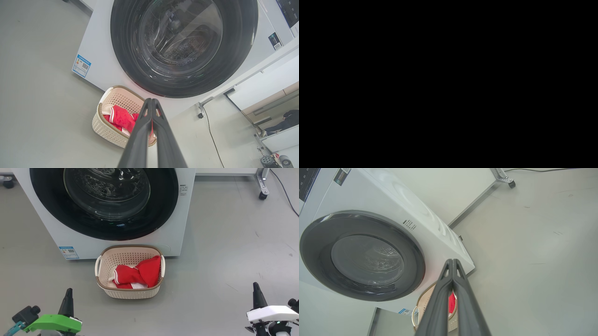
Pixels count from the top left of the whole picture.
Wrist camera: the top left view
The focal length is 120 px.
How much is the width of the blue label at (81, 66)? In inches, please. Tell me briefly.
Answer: Side to side, the width of the blue label at (81, 66) is about 2.6 inches.
